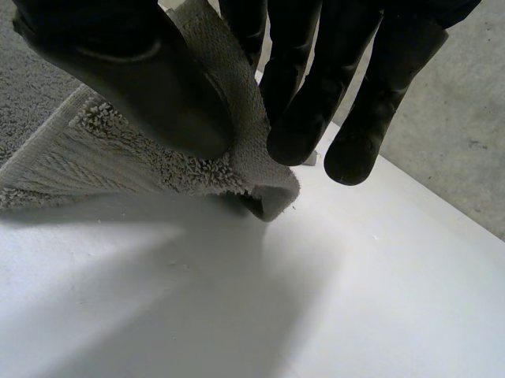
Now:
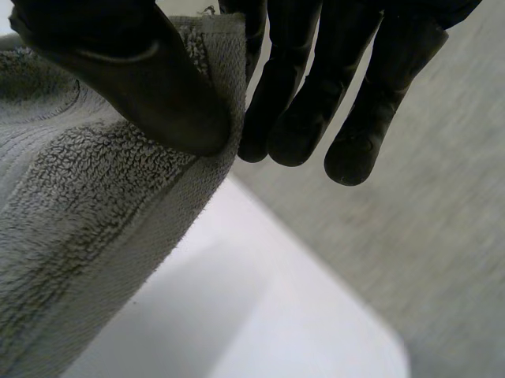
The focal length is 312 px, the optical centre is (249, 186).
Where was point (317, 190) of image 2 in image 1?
[429, 119]
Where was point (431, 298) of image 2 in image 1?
out of view
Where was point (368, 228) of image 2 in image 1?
[495, 151]
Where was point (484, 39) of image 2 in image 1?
out of view
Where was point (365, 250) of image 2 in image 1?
[494, 177]
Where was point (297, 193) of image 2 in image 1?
[406, 126]
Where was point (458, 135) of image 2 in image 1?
out of view
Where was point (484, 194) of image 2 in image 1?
out of view
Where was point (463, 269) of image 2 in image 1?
out of view
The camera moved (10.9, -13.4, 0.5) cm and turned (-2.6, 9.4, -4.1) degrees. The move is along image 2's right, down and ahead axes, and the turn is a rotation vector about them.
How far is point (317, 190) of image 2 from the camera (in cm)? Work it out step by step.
Match in image 1: (429, 119)
Lens distortion: small
Corrected for the turn = (429, 119) rotated by (2.6, -9.4, 4.1) degrees = (372, 120)
Parallax in y = 120 - 190 = -70 px
Pixels from centre = 120 - 186 = -66 px
Depth = (focal length * move down - pixels from centre * move ahead) / parallax = (312 * (-13.4) - (-66) * 0.5) / (-70) = (-4180.8 - (-33)) / (-70) = -4147.8 / (-70) = 59.3 cm
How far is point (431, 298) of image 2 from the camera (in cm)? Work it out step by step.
Match in image 1: out of view, so can't triangulate
Depth by eye ≈ 54.4 cm
